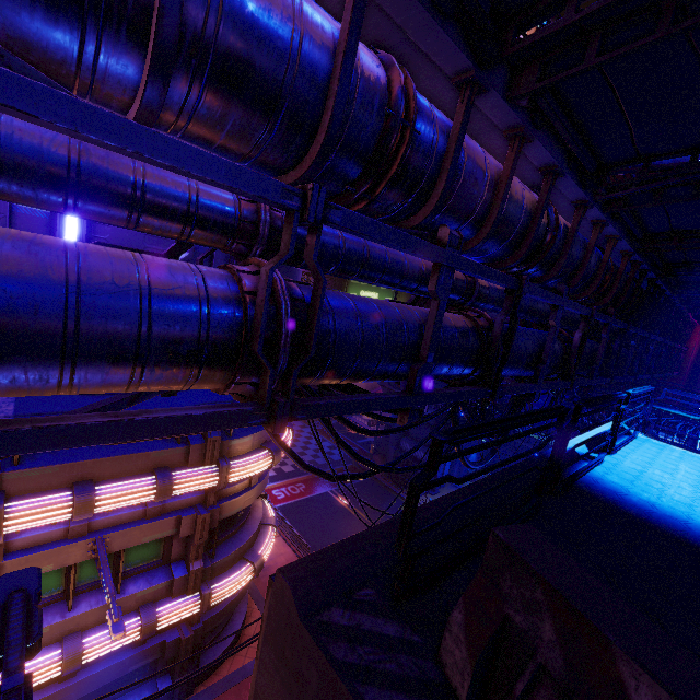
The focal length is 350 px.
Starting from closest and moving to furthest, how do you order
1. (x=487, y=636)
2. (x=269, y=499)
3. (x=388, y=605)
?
(x=487, y=636), (x=388, y=605), (x=269, y=499)

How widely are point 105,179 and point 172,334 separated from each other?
59.4 inches

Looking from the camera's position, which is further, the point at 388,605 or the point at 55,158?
the point at 55,158

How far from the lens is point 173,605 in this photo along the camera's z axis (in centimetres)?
1132

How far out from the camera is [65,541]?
9.32m

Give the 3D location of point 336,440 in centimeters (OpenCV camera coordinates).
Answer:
(-23, 149, 576)

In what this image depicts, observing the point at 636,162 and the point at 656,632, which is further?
the point at 636,162

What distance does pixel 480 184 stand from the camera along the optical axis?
546 centimetres

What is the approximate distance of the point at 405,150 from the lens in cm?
420

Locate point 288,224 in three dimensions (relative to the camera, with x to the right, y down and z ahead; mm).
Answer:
(-601, -1219, 3406)

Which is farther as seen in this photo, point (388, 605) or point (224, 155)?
point (224, 155)

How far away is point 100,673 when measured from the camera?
10.7 metres

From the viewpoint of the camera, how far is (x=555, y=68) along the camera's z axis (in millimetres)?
4672

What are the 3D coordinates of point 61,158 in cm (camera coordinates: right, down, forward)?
(-241, -160, 292)

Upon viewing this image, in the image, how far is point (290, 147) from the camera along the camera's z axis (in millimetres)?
3676

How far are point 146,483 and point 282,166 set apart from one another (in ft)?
31.4

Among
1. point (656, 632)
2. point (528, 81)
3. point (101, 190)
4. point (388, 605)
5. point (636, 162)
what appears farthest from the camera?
point (636, 162)

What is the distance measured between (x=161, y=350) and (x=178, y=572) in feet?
39.3

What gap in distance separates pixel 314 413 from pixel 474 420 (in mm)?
6287

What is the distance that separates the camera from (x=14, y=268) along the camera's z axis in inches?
97.0

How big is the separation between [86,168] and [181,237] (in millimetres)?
967

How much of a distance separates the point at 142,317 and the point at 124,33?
6.77 feet

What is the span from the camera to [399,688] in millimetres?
1907
